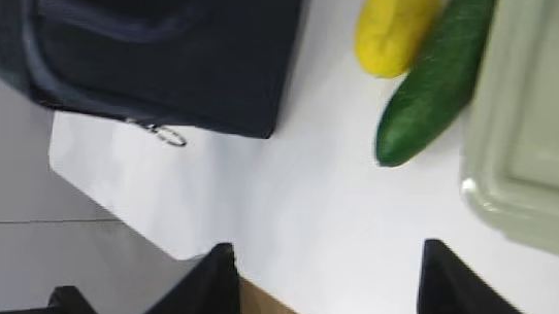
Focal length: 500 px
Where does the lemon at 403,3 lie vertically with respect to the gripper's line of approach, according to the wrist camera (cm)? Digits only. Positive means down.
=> -3.9
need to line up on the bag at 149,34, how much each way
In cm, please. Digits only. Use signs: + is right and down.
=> (-10.2, -2.1)
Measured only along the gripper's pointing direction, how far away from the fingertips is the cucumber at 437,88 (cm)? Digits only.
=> 16.8
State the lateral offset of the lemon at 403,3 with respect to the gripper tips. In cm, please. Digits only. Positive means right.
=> 5.0
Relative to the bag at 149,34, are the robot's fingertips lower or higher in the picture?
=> lower
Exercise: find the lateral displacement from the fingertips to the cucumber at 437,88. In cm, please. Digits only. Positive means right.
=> 6.5
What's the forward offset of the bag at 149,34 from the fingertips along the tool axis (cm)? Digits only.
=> 21.7
